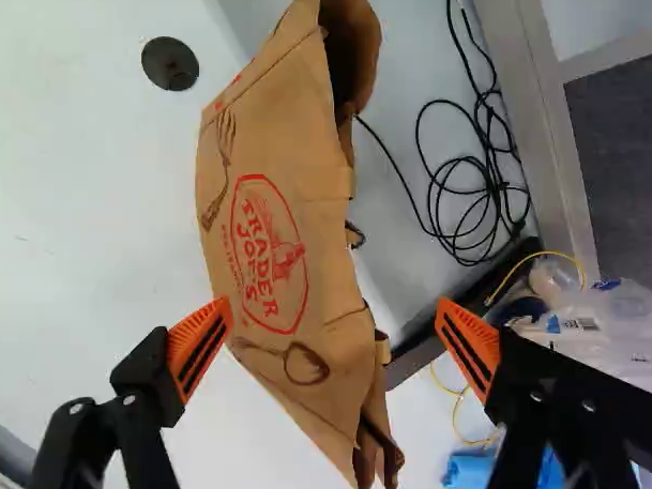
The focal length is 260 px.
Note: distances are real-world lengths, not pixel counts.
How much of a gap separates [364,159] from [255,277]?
33.8 centimetres

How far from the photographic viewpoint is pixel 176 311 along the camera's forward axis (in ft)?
1.379

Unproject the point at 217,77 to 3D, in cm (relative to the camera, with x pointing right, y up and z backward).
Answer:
(-16.6, 25.6, -40.6)

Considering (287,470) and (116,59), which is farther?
(287,470)

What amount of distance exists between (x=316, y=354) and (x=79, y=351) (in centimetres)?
39.2

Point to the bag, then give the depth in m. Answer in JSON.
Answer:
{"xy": [269, 194], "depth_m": 0.224}

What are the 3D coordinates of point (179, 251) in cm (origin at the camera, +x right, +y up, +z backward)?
(-23.1, -1.3, -41.3)

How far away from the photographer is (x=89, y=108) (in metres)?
0.357

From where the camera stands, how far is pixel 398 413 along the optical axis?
618 mm

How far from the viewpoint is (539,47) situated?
50.1cm

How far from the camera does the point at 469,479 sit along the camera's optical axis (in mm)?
679

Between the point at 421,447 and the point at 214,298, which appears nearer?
the point at 214,298

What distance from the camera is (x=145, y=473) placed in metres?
0.079

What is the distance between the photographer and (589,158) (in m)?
0.527

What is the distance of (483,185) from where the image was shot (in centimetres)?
63.1

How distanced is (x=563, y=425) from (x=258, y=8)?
58.8 cm

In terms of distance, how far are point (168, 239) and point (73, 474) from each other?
37.4 centimetres

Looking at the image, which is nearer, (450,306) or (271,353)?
(450,306)
